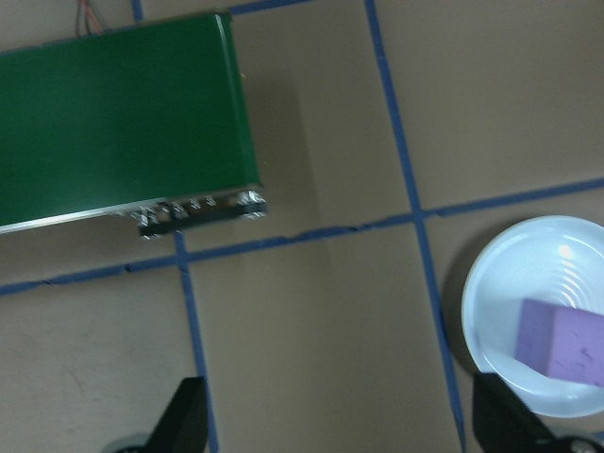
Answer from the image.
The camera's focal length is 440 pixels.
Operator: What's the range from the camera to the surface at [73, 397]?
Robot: Around 44.2 cm.
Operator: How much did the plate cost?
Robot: Can't tell from the photo.
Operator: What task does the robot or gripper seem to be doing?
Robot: It seems to be moving a block between a plate and a green platform.
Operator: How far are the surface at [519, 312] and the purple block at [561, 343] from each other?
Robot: Roughly 5.4 cm in a straight line.
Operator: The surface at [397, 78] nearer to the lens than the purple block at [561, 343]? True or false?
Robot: false
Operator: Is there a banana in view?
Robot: No, there isn't.
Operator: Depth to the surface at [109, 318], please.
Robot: About 44.5 cm.
